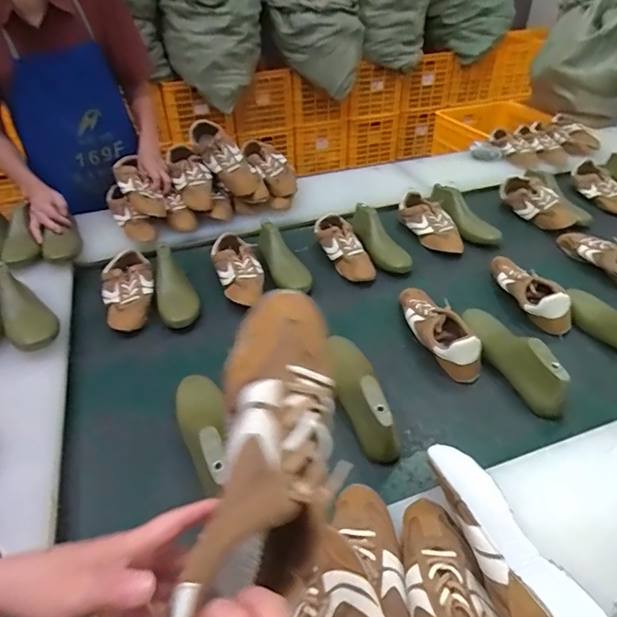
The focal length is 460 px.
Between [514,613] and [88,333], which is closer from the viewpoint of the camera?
[514,613]

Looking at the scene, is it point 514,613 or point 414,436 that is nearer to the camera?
point 514,613

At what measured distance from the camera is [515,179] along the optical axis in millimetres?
1349

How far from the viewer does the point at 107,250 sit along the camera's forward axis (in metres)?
1.146

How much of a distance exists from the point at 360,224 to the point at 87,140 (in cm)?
76.4

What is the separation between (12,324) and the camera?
800mm

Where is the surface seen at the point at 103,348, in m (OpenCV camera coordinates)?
(-0.406, 0.079, 0.920)

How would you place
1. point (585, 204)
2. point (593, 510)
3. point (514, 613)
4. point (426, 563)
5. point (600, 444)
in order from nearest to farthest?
point (514, 613) < point (426, 563) < point (593, 510) < point (600, 444) < point (585, 204)

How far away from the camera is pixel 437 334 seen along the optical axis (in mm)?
888

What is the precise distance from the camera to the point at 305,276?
3.508 ft

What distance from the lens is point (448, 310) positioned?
89.8cm

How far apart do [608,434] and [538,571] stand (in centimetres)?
30.9

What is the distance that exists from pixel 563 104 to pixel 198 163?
166.6 centimetres

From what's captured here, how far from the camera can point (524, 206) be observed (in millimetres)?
1339

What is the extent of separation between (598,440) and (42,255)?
3.754 feet

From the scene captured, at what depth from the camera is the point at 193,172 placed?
1.239 meters

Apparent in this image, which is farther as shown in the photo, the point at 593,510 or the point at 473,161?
the point at 473,161

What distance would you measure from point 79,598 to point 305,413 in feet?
0.555

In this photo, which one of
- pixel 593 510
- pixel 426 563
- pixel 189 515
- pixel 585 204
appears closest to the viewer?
pixel 189 515

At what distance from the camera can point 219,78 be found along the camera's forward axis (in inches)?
100.61

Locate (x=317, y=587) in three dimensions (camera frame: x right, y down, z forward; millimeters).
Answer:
(9, 280, 466)

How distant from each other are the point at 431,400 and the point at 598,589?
351 mm

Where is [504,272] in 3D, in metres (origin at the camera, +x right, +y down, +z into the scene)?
(0.447, -0.083, 1.058)
